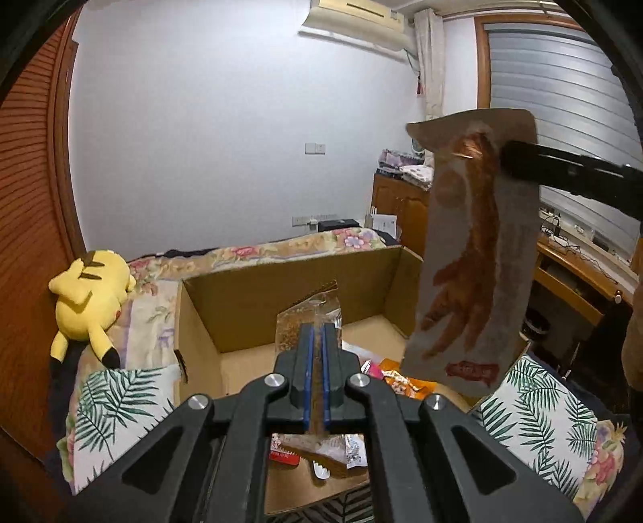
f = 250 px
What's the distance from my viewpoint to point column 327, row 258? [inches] ~12.0 inches
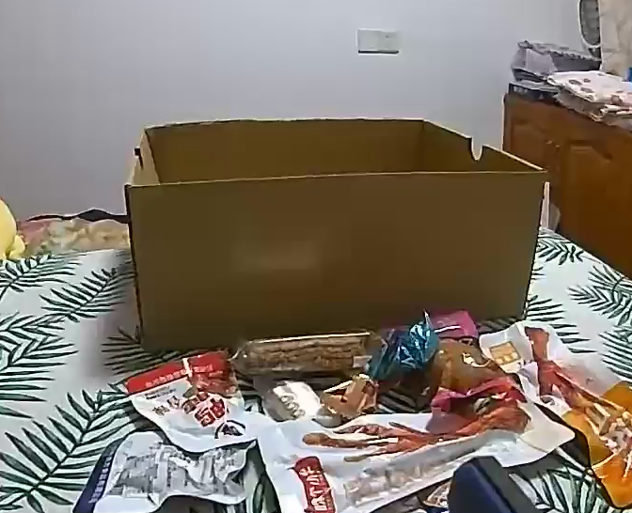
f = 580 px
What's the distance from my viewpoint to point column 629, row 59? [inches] ~76.0 inches
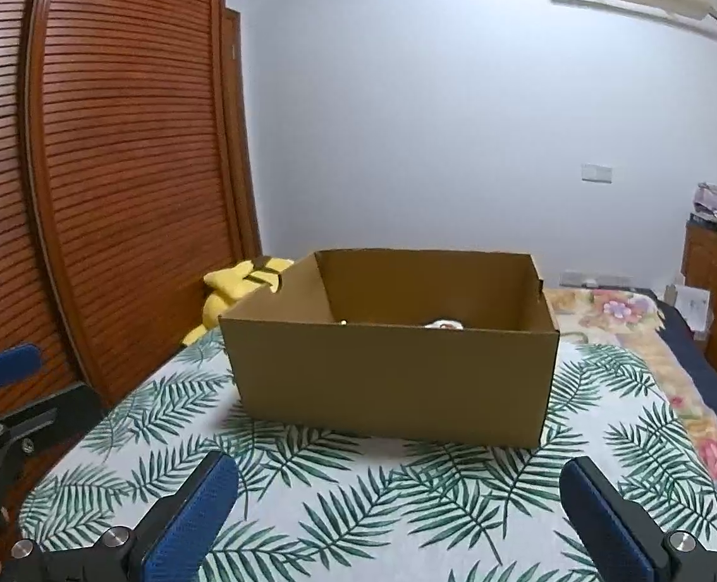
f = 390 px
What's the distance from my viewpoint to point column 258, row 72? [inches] ~80.8 inches
